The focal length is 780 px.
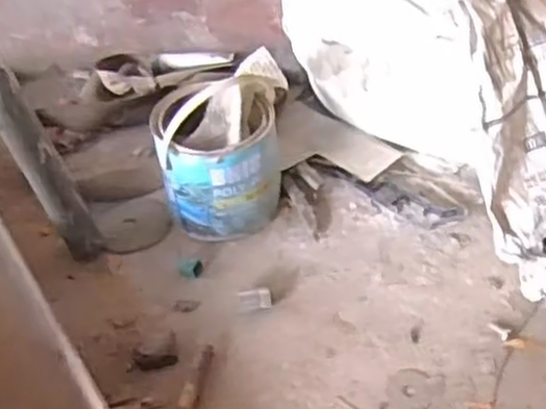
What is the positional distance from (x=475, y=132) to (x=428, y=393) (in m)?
0.333

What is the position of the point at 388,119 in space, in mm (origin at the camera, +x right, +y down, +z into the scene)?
(173, -128, 1156)

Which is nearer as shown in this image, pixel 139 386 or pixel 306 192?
pixel 139 386

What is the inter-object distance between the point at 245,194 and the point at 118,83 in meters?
0.350

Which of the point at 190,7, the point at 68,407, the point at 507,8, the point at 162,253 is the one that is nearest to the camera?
the point at 68,407

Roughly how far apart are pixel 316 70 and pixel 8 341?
0.555 m

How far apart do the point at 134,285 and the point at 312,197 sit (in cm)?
27.4

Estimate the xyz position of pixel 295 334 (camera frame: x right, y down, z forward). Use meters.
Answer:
(0.029, 0.162, 0.966)

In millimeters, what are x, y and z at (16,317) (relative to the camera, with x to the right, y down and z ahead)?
(-294, 131, 937)

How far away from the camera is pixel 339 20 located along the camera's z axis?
3.701ft

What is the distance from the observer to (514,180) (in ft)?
3.334

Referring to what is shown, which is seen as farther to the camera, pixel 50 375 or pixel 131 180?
pixel 131 180

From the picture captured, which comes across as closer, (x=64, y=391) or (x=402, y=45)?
(x=64, y=391)

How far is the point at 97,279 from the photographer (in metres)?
1.042

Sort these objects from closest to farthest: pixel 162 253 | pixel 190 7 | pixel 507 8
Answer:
1. pixel 507 8
2. pixel 162 253
3. pixel 190 7

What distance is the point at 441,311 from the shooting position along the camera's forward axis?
97.1 cm

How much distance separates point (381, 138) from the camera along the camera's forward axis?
3.844 feet

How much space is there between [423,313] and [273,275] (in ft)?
0.665

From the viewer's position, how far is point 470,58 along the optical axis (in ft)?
3.183

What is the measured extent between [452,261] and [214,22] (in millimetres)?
598

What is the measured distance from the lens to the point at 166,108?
41.12 inches

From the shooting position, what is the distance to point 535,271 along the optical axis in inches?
38.08

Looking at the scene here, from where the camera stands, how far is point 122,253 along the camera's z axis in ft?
3.572
